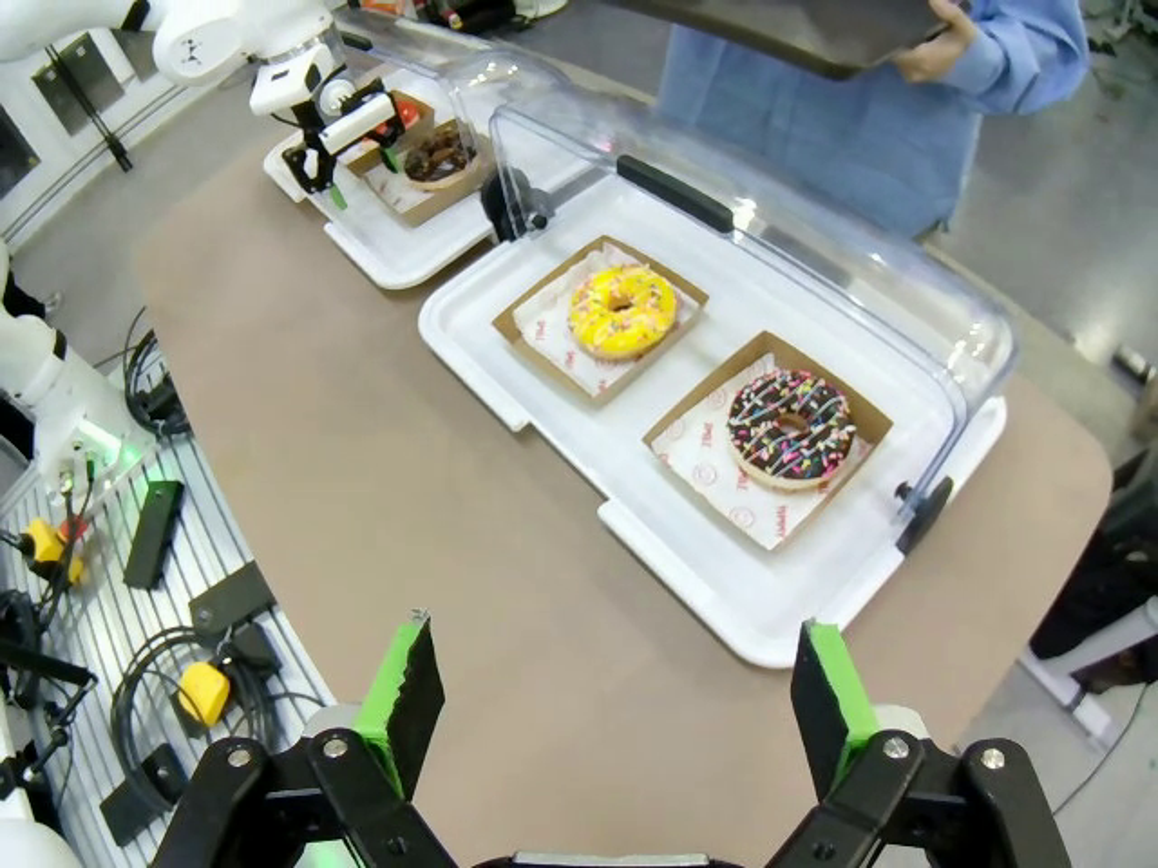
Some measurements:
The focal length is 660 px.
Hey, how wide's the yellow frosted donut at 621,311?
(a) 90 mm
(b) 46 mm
a
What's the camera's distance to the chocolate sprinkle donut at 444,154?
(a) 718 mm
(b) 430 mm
a
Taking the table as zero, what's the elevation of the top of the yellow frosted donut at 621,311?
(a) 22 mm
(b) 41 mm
b
